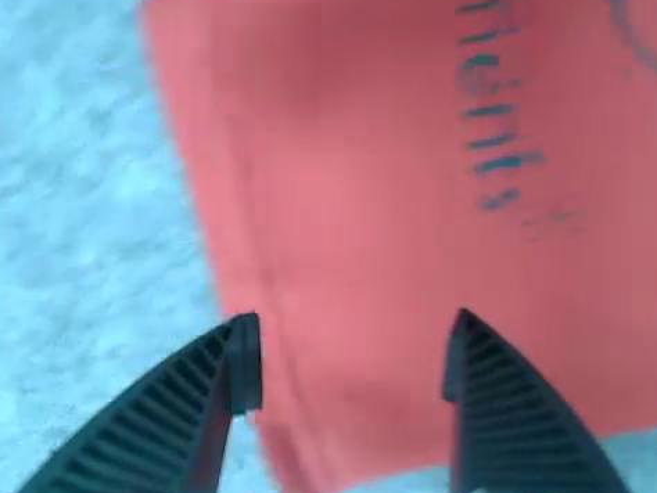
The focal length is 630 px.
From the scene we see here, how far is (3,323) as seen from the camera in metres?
0.184

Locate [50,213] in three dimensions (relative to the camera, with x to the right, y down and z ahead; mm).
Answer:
(-78, -9, 172)

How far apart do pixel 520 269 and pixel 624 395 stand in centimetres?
5.7

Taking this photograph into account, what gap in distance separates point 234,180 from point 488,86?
2.84 inches

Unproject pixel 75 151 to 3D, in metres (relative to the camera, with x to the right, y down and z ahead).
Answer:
(-0.069, -0.026, 0.167)

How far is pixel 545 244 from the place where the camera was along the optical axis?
7.26 inches

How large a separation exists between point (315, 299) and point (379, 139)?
5.0 cm

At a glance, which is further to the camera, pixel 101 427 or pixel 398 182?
pixel 398 182

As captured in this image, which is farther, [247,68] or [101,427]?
[247,68]

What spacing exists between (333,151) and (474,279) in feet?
0.184

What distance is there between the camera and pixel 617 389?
20.4 cm

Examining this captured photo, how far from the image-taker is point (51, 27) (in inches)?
6.08

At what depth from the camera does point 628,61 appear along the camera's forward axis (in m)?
0.170

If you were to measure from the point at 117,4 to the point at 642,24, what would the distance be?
135mm

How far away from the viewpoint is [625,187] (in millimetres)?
181

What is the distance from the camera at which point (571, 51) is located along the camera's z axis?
168mm

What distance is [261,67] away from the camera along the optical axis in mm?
161

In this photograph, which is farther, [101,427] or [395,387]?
[395,387]

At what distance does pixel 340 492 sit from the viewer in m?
0.217

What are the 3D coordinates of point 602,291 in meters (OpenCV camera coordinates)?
(0.079, 0.013, 0.191)

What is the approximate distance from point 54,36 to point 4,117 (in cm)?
2.6
